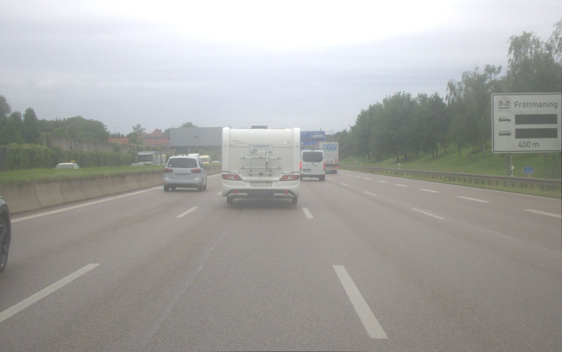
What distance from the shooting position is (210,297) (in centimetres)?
1104

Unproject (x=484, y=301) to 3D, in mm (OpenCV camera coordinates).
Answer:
(2293, 1425, 11191)

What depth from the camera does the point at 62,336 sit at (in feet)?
28.4

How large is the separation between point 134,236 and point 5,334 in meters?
10.6

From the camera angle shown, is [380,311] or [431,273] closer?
[380,311]

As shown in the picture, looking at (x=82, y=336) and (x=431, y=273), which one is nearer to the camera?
(x=82, y=336)

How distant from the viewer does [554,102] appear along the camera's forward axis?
200 ft

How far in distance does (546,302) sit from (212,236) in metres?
9.56

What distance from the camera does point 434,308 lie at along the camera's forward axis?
1037 cm

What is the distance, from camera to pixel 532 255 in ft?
53.8

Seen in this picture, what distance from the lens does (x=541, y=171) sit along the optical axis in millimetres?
52676

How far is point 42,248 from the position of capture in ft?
55.1

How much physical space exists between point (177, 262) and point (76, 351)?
22.5ft

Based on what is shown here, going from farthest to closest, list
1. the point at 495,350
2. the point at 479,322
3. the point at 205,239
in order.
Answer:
the point at 205,239, the point at 479,322, the point at 495,350

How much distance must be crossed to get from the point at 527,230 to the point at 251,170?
1008 centimetres

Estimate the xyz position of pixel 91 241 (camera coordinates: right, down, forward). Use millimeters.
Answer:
(-3411, 1237, 18191)

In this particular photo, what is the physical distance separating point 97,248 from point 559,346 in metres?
10.0

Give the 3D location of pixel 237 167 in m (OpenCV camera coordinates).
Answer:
(-1.25, -0.16, 30.06)

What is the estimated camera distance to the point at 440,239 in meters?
19.5

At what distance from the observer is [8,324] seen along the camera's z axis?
9207 millimetres

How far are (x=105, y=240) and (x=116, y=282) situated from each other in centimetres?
621

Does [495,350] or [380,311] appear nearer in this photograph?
[495,350]

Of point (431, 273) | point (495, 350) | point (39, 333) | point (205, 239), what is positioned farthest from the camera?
point (205, 239)
